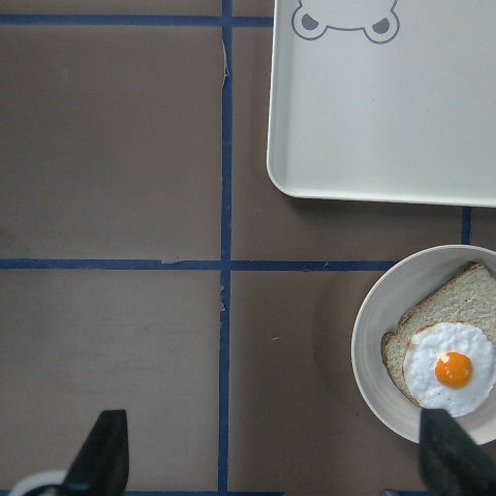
Is the gap between the fingertips and the bread near (471, 299) smaller than 0.73 m? Yep.
